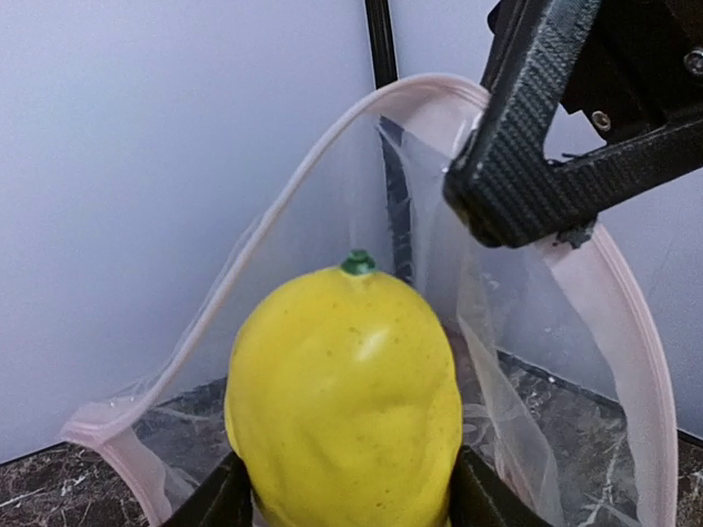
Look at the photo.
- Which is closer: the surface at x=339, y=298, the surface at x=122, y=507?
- The surface at x=339, y=298.
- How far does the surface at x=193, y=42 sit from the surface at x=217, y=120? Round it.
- Around 5 inches.
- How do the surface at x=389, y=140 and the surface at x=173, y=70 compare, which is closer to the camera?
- The surface at x=173, y=70.
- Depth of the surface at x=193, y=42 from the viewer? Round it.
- Around 17 inches.
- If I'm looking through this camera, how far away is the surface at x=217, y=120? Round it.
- Around 19 inches.
